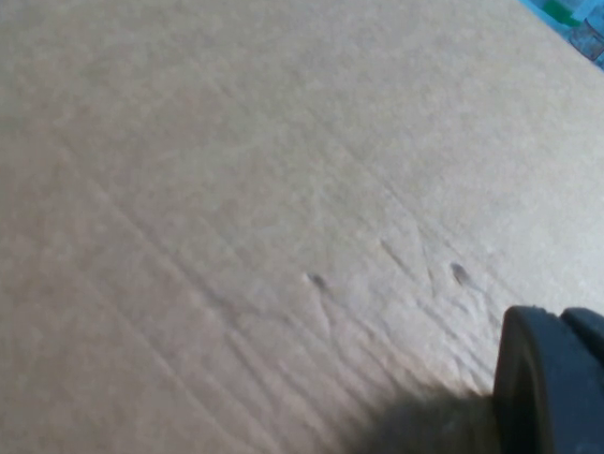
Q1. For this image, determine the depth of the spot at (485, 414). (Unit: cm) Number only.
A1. 12.0

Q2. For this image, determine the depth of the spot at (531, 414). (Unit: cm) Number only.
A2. 9.0

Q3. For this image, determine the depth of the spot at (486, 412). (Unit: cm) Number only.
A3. 12.0

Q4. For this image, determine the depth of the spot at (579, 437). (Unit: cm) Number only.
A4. 7.3

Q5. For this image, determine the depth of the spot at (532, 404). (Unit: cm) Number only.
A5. 9.0

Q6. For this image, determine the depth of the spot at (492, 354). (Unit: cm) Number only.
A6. 13.0

